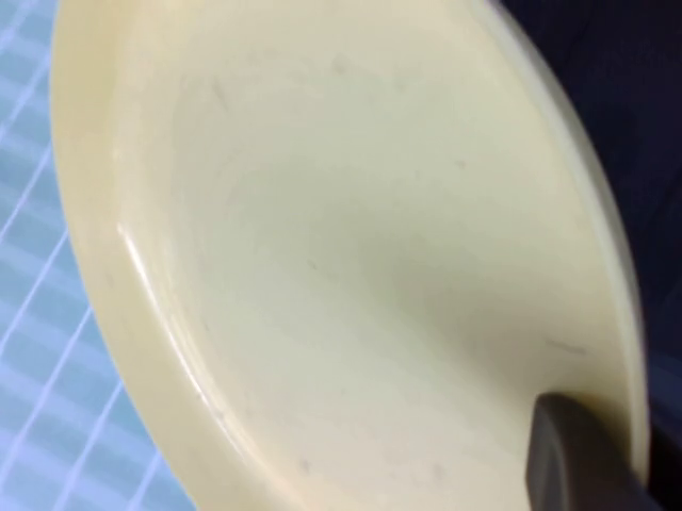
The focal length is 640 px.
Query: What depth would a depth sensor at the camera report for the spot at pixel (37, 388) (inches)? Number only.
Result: 18.6
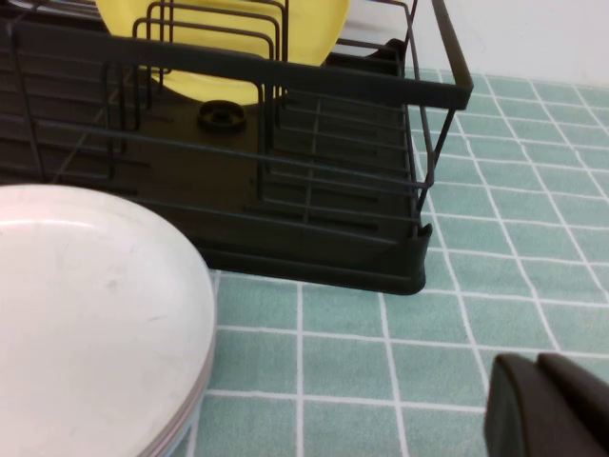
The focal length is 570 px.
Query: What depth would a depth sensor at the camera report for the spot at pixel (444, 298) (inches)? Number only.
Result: 14.4
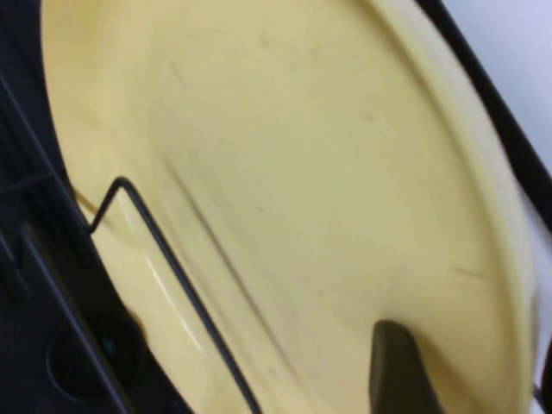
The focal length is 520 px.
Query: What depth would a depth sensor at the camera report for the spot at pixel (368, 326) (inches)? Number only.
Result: 5.0
